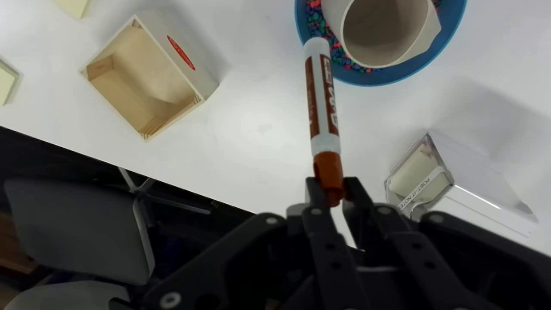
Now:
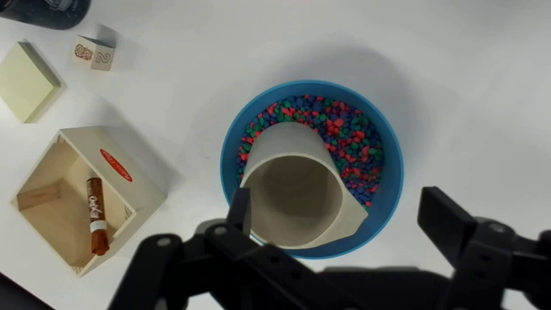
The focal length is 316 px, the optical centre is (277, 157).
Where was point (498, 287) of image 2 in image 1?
on the gripper
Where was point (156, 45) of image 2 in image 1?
out of view
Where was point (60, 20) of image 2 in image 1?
out of view
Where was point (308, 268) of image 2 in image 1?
on the gripper
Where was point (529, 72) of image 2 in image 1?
out of view
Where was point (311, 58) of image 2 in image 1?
out of view
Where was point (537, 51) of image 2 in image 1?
out of view
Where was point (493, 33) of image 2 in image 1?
out of view
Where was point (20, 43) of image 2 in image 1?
out of view
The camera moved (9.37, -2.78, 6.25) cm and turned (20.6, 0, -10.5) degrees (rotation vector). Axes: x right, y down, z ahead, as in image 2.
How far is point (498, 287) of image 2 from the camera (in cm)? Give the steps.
In image 1: it moves with the camera, so can't triangulate
Depth by eye ≈ 8.0 cm
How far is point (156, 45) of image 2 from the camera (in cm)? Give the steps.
In image 1: out of view, so can't triangulate
Depth by eye ≈ 38.1 cm
